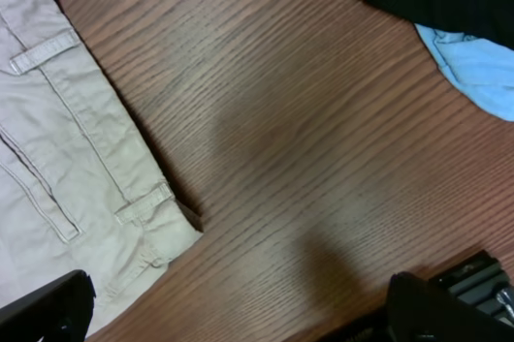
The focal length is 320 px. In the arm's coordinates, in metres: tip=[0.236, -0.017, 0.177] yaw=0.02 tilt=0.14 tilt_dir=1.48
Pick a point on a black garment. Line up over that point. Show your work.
Black garment: pixel (512, 22)
Spot straight below the gripper: (237, 150)
Offset right in the image ≈ 0.199 m
Offset up in the image ≈ 0.101 m
Image right, in the arm's axes = (cos(yaw), sin(yaw)) = (cos(0.02), sin(0.02)) = (1.000, 0.020)
Image up, in the arm's axes = (-sin(yaw), cos(yaw)) = (-0.020, 1.000)
Move = offset right × image right + offset up × image up = 0.199 × (1.000, 0.020) + 0.101 × (-0.020, 1.000) = (0.197, 0.105) m
Target = tip + move = (0.236, -0.017) + (0.197, 0.105) = (0.433, 0.088) m
Distance to move = √(0.197² + 0.105²) = 0.223 m
Lined up before the move (within 0.02 m)? 0.223 ≥ 0.02, so no
